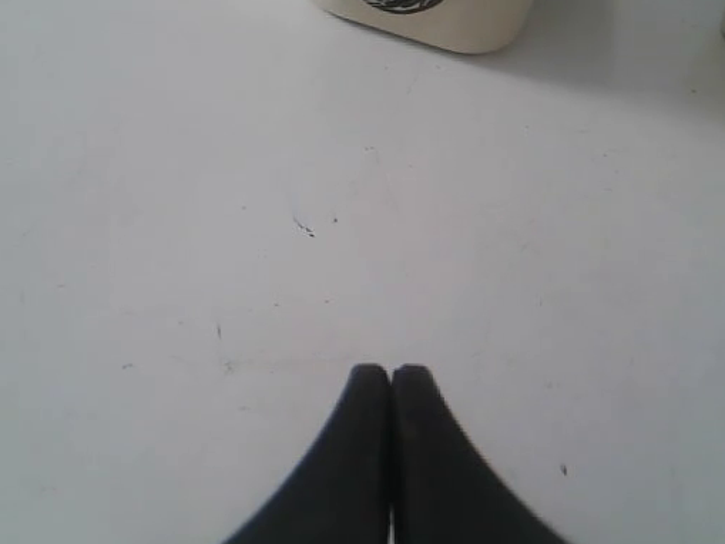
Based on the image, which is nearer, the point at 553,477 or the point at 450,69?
the point at 553,477

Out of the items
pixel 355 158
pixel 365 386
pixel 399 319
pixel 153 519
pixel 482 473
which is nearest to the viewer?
pixel 482 473

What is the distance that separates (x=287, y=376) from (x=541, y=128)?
0.684ft

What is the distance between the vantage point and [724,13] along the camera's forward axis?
1.536 feet

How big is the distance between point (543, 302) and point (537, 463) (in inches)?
2.85

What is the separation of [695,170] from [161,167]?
26.8 centimetres

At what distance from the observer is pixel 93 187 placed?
28.1cm

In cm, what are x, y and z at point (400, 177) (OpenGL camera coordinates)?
(1.8, 4.4, -32.1)

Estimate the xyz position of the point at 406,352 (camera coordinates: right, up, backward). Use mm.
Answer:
(16, -29, -253)

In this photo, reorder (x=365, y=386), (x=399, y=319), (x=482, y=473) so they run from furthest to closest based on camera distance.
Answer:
(x=399, y=319)
(x=365, y=386)
(x=482, y=473)

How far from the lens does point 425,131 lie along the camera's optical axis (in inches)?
13.72

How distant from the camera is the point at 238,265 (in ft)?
0.875

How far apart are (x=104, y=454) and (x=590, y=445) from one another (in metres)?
0.154

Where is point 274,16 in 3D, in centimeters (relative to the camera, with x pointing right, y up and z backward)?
(-5.1, 14.9, -40.2)

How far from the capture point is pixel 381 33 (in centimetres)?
40.7

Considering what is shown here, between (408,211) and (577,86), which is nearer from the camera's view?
(408,211)

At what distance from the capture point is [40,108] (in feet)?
1.011

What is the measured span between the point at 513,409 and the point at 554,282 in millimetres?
69

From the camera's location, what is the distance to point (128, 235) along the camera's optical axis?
267 mm

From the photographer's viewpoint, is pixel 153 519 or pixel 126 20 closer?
pixel 153 519

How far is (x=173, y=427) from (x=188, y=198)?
104 millimetres

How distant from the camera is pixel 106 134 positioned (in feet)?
1.001

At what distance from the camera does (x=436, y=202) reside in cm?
31.3
